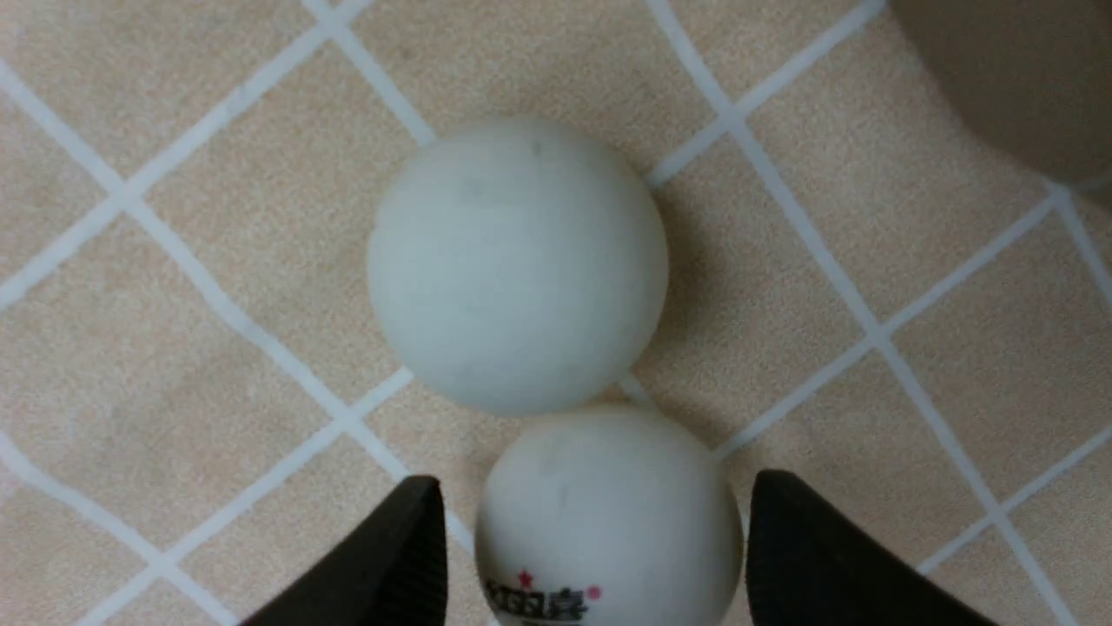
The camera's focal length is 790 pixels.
For a 70 mm opening, is the white ball at x=519, y=250 narrow enough? Write 1 for yes and 0 for no.
=> 1
